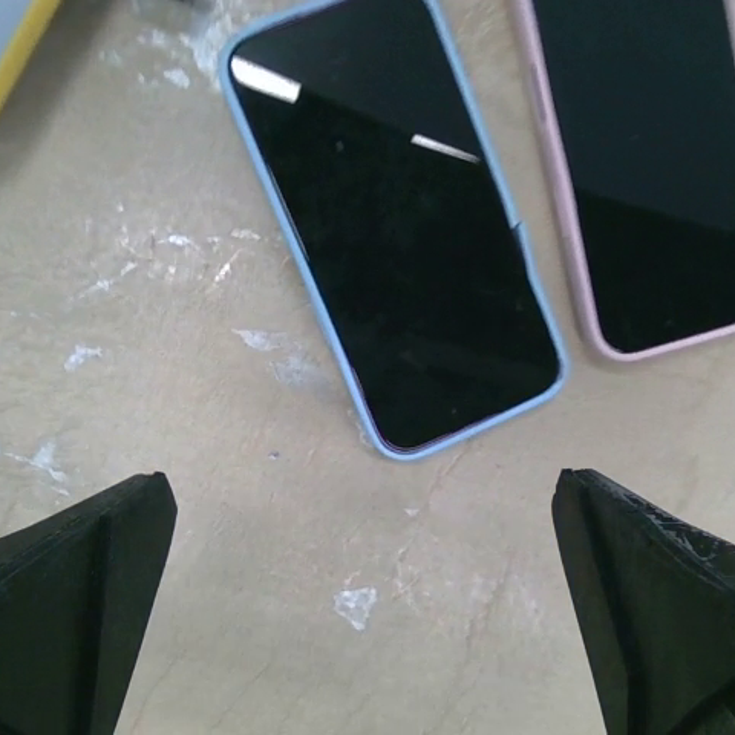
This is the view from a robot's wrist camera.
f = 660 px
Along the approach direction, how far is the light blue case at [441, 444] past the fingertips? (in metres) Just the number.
0.06
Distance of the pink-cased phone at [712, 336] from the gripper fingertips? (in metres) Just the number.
0.15
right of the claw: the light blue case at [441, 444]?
Yes.
